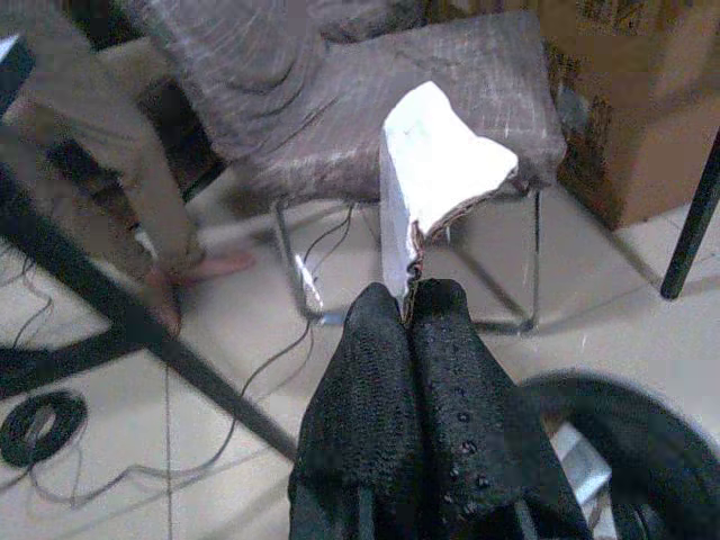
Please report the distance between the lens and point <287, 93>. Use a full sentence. Along the camera's viewing axis, point <287, 93> is 67.6cm out.
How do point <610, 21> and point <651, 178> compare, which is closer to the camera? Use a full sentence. Of point <651, 178> and point <610, 21>, the one nearer the lens is point <610, 21>.
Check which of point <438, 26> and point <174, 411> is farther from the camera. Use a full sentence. Of point <438, 26> and point <174, 411>, the one farther from the camera is point <174, 411>.
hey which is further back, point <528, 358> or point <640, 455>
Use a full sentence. Comparing point <528, 358> with point <640, 455>, the object at greater depth is point <528, 358>.
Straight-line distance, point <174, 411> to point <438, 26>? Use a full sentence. A string stretched from point <174, 411> to point <438, 26> would measure 85.7cm.
